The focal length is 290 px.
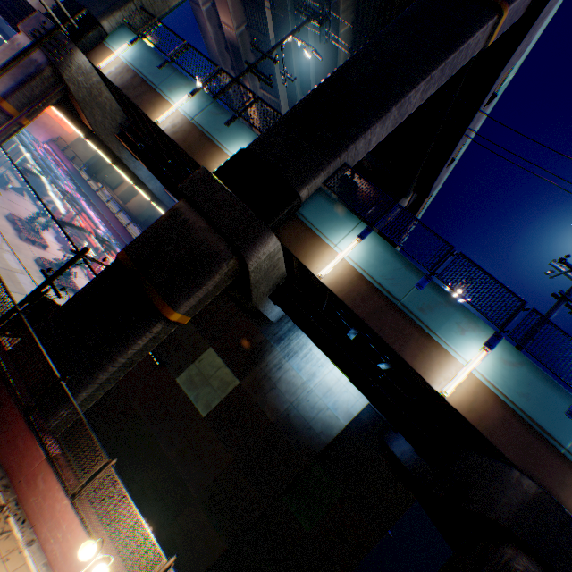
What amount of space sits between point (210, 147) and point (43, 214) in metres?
30.6

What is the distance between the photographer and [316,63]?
23969 millimetres

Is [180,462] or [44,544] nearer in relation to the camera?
[44,544]

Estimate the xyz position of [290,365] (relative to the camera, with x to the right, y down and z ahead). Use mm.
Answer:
(248, 4934, 17641)

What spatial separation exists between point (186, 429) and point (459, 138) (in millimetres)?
25170

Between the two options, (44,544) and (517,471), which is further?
(517,471)

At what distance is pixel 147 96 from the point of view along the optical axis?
13.0m

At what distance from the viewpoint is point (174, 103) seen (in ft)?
41.6

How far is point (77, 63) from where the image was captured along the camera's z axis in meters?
13.7

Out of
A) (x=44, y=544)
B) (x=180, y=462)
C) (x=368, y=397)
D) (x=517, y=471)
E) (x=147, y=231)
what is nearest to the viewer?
(x=44, y=544)

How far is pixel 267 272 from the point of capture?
11.2 metres

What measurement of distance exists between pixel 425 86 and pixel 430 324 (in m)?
9.08

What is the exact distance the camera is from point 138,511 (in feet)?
20.9

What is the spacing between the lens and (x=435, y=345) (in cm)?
871

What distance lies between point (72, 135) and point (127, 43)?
3980cm

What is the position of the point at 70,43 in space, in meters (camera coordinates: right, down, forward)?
(-10.12, -11.38, 13.41)

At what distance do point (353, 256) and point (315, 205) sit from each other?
243cm

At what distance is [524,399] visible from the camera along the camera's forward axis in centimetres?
802

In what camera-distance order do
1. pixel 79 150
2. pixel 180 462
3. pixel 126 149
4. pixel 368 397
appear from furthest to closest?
pixel 79 150, pixel 126 149, pixel 180 462, pixel 368 397

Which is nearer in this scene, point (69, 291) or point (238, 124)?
point (238, 124)

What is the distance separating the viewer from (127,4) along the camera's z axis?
555 inches

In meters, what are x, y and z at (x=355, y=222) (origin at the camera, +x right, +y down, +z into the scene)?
(2.44, -2.22, 10.06)

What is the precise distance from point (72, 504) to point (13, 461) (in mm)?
2000
